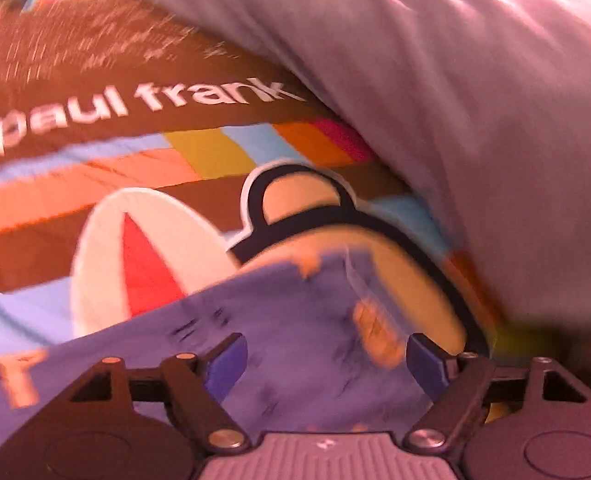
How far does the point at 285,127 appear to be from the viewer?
1.336 ft

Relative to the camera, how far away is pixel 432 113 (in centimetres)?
27.3

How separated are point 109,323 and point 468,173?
11.96 inches

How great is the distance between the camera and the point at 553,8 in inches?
6.88

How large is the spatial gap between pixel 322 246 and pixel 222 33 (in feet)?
1.59

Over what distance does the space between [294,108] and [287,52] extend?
0.352 ft

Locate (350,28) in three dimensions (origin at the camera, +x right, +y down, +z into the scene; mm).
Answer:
(57, -244, 336)

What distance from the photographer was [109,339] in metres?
0.20

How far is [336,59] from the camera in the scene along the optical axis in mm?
371

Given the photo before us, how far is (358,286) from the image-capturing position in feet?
0.83

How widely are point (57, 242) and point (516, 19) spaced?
1.376ft

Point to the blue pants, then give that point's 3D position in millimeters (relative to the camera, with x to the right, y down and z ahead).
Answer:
(287, 343), at (-6, 70, 226)

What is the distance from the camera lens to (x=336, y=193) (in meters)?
0.35

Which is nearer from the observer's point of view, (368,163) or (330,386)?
(330,386)

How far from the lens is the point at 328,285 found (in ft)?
0.81

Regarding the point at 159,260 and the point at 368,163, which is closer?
the point at 159,260

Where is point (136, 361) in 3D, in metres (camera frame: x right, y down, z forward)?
(-0.103, 0.076, 0.193)

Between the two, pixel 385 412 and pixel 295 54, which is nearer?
pixel 385 412
